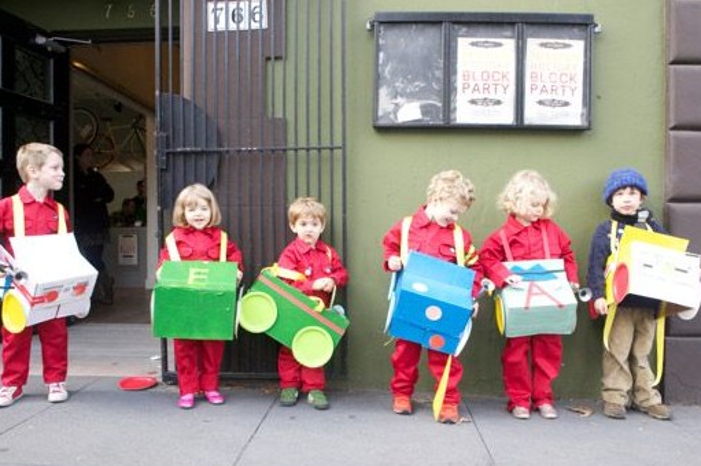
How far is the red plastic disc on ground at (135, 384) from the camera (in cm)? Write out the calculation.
Edge pixels: (118, 383), (157, 383)
Actual span ~ 27.9 cm
Span in pixels = 157 - 118 = 39 px
Focal length ~ 610 px
Depth = focal length * actual span / span in pixels = 610 * 27.9 / 39 = 436.4 cm
